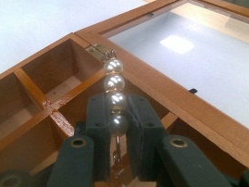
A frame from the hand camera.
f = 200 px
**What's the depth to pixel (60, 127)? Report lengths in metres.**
roughly 0.132m

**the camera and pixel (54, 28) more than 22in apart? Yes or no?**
no

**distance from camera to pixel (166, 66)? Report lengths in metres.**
roughly 0.233m

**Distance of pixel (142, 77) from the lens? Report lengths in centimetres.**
roughly 16.1cm

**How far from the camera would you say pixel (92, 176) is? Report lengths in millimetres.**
roughly 58mm

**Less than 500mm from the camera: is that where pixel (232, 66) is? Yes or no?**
yes

